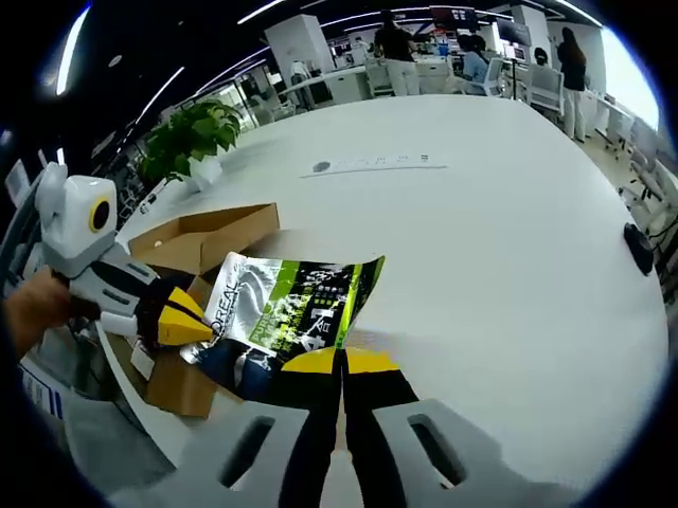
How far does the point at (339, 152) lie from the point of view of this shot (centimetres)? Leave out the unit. 47.2
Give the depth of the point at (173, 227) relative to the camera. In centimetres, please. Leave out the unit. 40.3
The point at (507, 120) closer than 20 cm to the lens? no
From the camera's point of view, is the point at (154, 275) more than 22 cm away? no
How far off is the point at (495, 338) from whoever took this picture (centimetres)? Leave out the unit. 15.9
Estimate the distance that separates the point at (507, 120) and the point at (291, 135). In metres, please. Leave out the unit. 0.695
